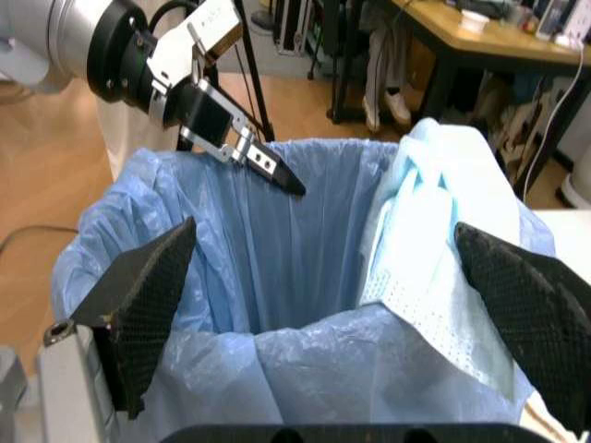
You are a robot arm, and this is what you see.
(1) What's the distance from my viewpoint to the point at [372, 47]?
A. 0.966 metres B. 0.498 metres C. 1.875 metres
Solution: C. 1.875 metres
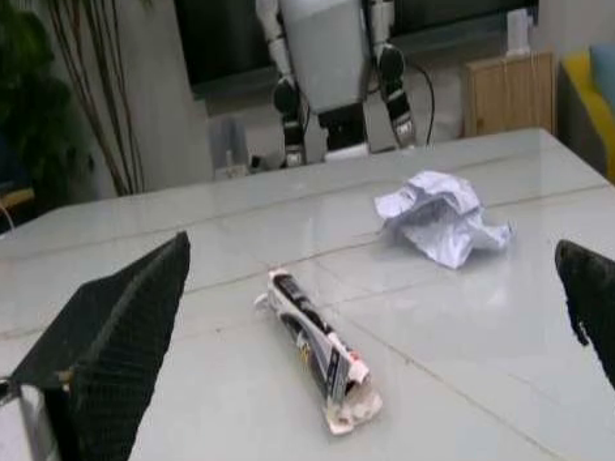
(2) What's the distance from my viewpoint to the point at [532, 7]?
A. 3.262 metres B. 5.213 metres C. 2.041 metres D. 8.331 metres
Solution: C. 2.041 metres
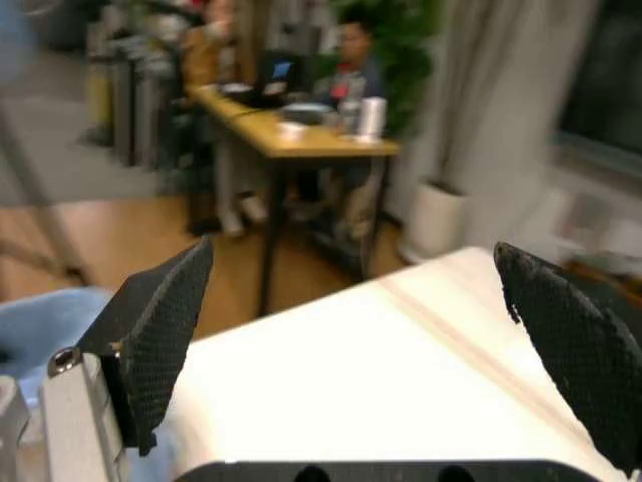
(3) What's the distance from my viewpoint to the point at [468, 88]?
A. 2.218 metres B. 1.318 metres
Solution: A. 2.218 metres
